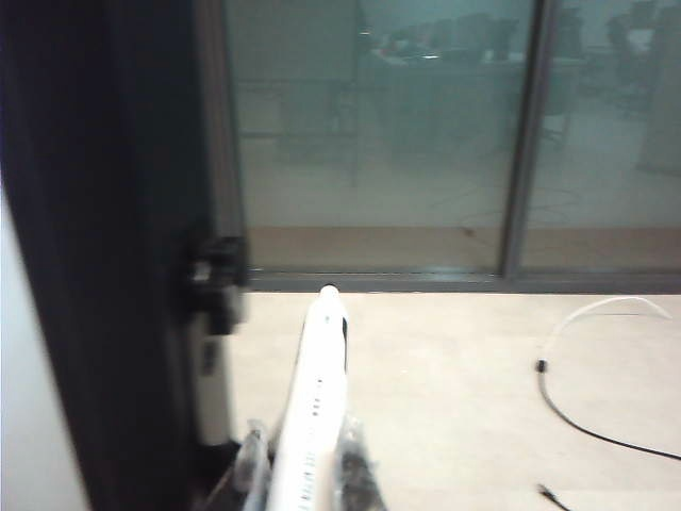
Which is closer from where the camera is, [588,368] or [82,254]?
[82,254]

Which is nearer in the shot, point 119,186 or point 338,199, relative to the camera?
point 119,186

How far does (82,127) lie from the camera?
8.0 cm

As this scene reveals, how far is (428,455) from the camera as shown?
47.22 inches

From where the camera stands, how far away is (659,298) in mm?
1967

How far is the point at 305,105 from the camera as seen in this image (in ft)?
5.451

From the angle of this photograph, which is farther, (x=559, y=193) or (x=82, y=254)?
(x=559, y=193)

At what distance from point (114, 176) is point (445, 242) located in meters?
1.862

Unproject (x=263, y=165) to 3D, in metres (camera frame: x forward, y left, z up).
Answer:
(1.754, 0.302, 0.321)

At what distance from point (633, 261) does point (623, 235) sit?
0.423 ft

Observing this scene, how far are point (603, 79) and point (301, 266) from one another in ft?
4.110

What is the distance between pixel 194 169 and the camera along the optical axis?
10.2 cm

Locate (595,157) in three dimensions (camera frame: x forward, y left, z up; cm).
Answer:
(173.1, -88.5, 34.5)

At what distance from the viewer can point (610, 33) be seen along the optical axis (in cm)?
155.3

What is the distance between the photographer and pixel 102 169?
8.3 cm

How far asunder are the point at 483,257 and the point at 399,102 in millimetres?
696

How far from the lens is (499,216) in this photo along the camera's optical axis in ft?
6.067

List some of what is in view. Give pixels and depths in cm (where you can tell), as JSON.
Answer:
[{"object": "pen", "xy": [319, 373]}, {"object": "black bracket", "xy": [217, 282], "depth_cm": 10.5}]
